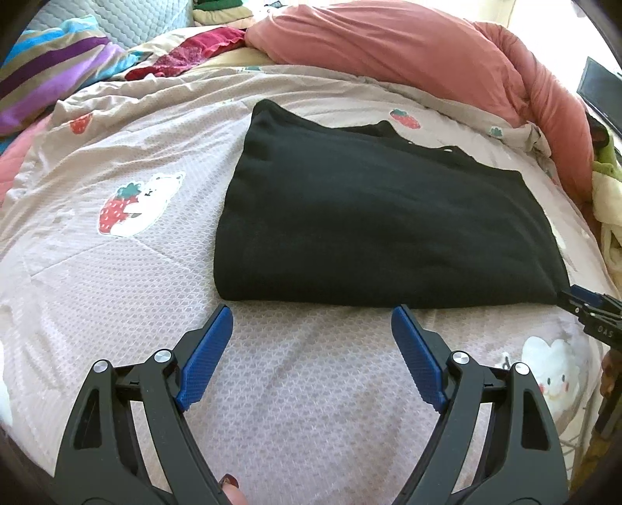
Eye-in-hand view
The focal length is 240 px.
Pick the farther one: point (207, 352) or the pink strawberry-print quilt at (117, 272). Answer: The pink strawberry-print quilt at (117, 272) lies farther out.
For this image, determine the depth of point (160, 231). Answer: The camera is 6.3 in from point (160, 231).
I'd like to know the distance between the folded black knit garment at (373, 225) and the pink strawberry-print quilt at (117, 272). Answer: Close to 7.3 in.
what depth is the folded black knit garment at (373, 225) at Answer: Close to 5.9 in.
